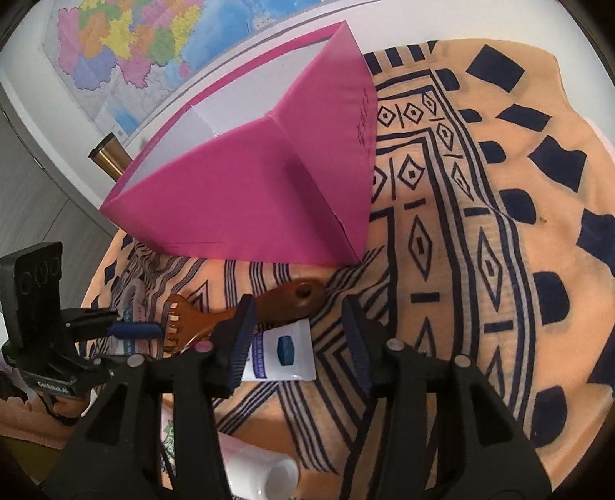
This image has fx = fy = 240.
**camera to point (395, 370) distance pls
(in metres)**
0.064 m.

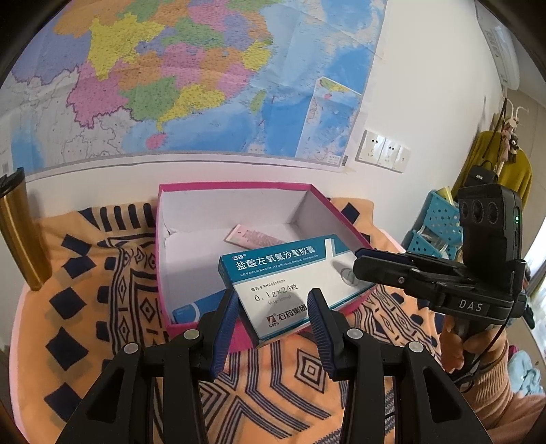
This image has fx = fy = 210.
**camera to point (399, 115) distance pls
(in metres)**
0.422 m.

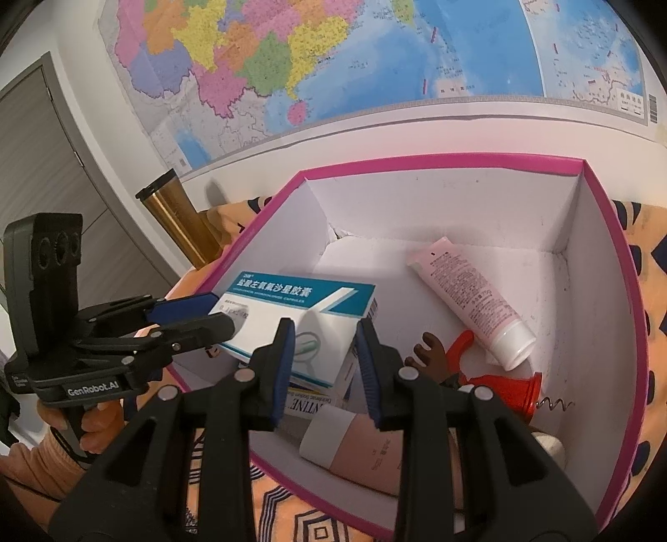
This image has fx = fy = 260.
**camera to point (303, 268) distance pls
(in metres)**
0.297 m.

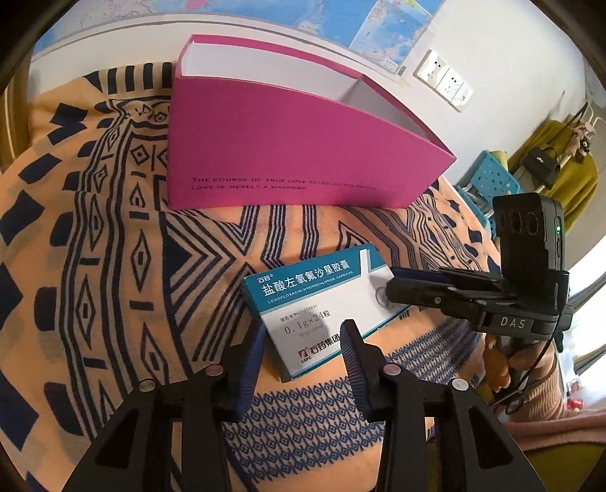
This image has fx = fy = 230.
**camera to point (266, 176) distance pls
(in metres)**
0.163 m.

